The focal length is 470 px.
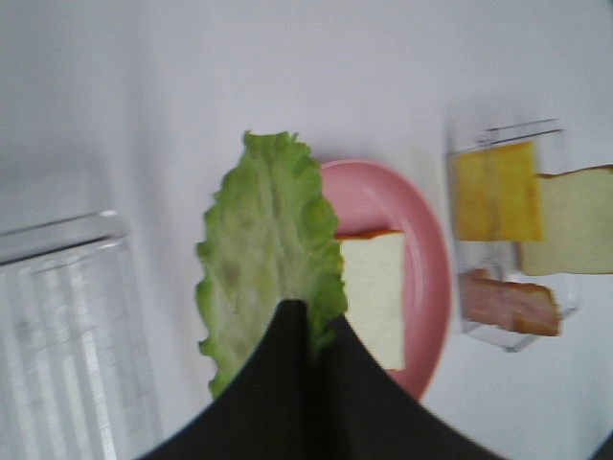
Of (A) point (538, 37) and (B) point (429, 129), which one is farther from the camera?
(A) point (538, 37)

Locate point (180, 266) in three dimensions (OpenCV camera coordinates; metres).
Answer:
(-0.076, 0.035, 0.290)

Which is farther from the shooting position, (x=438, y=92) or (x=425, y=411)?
(x=438, y=92)

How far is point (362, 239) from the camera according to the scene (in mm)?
351

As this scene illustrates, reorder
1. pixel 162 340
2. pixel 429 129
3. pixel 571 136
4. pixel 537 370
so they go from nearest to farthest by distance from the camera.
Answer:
1. pixel 162 340
2. pixel 429 129
3. pixel 537 370
4. pixel 571 136

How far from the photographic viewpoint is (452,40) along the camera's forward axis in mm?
449

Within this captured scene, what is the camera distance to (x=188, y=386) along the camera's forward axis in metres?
0.292

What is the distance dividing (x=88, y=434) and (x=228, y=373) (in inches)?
6.36

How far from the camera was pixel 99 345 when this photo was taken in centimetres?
26.1

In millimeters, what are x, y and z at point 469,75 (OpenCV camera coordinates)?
(161, -131, 465)

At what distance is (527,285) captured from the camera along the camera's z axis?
1.288 ft

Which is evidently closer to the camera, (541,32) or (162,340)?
(162,340)

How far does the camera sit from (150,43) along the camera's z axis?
281mm

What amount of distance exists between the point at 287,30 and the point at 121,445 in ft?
0.931

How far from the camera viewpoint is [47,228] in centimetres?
24.8

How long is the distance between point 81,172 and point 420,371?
29.1cm

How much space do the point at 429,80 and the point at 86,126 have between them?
0.972ft

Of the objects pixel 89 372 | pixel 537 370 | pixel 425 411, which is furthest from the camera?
pixel 537 370

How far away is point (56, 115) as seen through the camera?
25.2 cm

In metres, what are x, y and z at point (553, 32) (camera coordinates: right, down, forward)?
(0.294, -0.209, 0.565)

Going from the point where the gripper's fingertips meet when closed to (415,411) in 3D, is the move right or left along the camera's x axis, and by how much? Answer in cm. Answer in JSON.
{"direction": "right", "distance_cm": 1.7}

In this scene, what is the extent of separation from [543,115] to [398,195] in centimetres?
28.3

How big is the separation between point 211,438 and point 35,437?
234 mm

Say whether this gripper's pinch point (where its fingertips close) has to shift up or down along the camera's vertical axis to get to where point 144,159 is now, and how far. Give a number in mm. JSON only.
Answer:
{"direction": "up", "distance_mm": 61}

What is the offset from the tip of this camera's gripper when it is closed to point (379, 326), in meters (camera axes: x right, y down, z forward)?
(0.056, 0.056, 0.233)

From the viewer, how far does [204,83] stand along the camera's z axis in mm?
301

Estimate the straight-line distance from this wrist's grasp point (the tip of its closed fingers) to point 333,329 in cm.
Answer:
2.3
